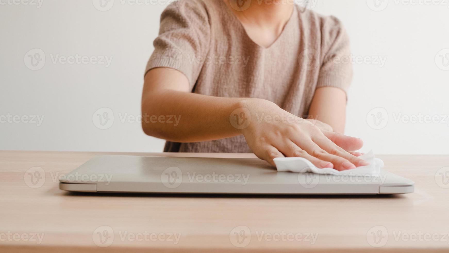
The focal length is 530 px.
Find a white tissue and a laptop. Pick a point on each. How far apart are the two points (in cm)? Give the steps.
White tissue: pixel (312, 168), depth ~ 50.0 cm
Laptop: pixel (218, 177), depth ~ 49.1 cm
Offset across the image ~ 8.8 cm
Depth offset = 50.0 - 49.1 = 0.9 cm
Distance = sqrt(offset across the image**2 + depth offset**2) = sqrt(8.8**2 + 0.9**2) = 8.8 cm
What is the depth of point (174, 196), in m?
0.467
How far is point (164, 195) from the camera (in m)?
0.469
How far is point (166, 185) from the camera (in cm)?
46.5
